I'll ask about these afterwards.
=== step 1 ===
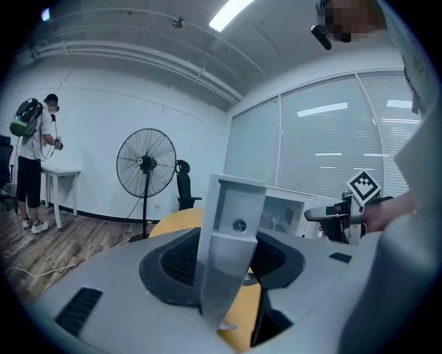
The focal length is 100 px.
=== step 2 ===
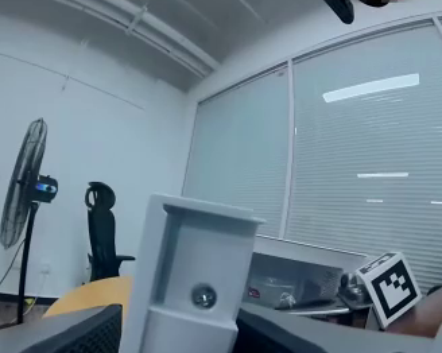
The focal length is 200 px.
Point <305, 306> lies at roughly 25 cm from the camera.
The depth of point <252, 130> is 163 cm.
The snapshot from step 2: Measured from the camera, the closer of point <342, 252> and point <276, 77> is point <342, 252>.
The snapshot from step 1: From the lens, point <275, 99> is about 125 cm away.
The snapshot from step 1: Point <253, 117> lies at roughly 157 cm from the camera.
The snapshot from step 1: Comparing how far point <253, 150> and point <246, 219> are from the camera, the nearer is point <246, 219>.
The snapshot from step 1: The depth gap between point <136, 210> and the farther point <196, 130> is 49 cm.
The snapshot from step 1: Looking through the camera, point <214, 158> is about 206 cm away.
